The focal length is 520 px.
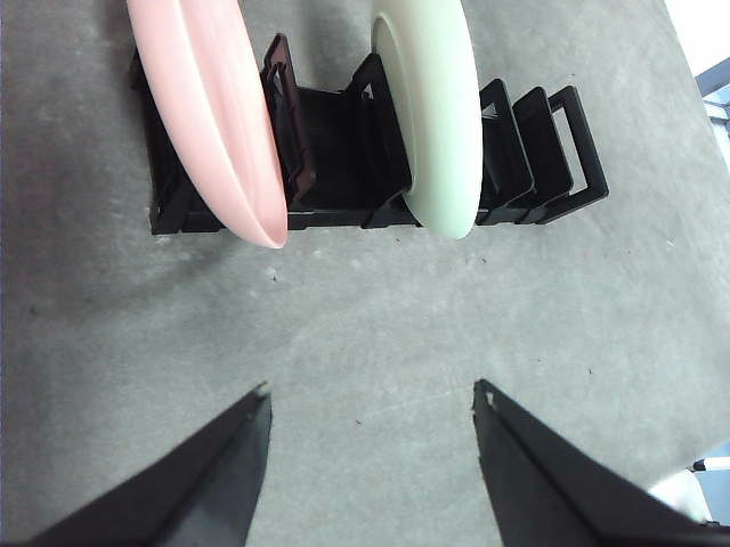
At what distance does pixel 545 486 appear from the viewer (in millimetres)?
81

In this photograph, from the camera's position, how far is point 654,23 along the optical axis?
34.21 inches

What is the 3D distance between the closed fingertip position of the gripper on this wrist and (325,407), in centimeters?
25.3

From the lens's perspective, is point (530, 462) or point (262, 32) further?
point (262, 32)

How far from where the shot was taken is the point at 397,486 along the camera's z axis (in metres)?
0.377

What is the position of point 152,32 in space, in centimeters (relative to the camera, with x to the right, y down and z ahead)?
(-8.5, -9.3, 20.0)

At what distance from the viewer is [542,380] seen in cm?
48.7

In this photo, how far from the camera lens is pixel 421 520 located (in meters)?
0.379

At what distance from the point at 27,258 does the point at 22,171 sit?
0.054 m

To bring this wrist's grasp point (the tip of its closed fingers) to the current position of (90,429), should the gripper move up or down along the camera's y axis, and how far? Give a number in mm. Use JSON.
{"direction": "down", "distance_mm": 56}

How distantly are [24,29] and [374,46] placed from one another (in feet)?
0.753

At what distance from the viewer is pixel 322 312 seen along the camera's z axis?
1.266 feet

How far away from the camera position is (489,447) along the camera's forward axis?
106 millimetres

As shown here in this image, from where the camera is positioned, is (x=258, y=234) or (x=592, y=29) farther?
(x=592, y=29)

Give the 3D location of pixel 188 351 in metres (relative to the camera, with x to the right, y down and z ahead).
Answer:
(-0.117, 0.049, 0.328)

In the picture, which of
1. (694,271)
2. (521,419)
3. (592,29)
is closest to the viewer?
(521,419)

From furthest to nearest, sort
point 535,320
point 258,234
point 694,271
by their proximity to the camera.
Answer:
point 694,271, point 535,320, point 258,234

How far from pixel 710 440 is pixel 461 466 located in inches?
14.81

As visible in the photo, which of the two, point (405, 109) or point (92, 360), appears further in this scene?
point (405, 109)

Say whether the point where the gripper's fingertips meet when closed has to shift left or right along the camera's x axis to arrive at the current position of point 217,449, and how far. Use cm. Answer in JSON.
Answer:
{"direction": "left", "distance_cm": 2.8}

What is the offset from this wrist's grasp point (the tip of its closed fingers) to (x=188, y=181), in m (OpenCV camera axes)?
(-0.100, -0.079, 0.154)

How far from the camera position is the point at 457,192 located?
312 mm

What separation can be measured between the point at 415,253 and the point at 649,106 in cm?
53.9

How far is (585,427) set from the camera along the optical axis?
499 mm

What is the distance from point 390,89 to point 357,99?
61 mm

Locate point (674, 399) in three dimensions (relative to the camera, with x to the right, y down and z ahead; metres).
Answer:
(0.340, 0.142, 0.589)
